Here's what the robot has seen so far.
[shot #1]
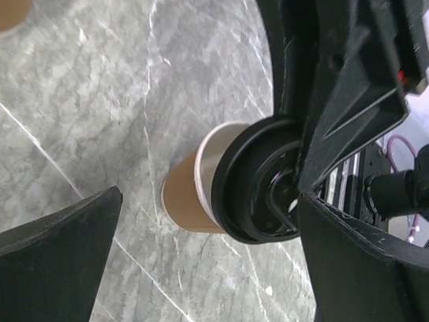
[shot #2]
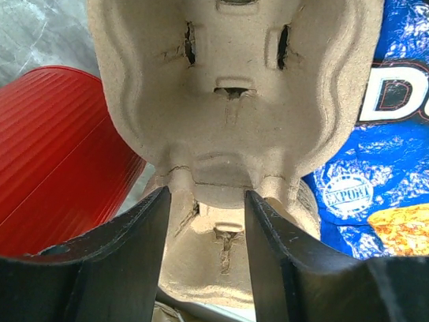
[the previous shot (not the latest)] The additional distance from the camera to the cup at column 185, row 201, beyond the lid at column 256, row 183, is 6.3 cm.
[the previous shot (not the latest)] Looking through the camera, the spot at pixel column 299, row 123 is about 18.5 cm away.
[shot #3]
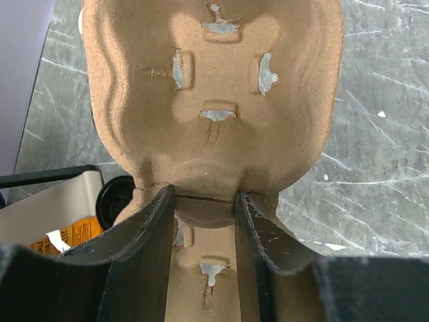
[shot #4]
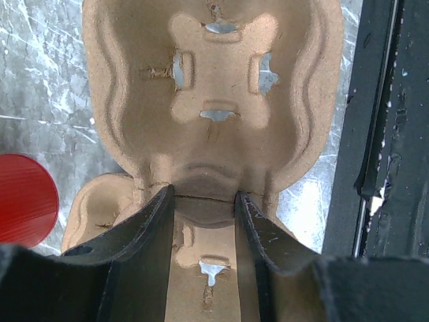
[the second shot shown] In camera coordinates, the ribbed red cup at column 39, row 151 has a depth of 14.4 cm.
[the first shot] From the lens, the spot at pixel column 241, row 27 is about 41.1 cm away.
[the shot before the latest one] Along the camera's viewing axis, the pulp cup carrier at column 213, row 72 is 16.1 cm out.
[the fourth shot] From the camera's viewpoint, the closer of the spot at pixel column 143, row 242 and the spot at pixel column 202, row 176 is the spot at pixel column 143, row 242.
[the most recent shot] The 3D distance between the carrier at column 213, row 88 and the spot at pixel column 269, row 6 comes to 5.0 cm.
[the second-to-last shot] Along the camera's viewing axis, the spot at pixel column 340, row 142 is 40.2 cm out.
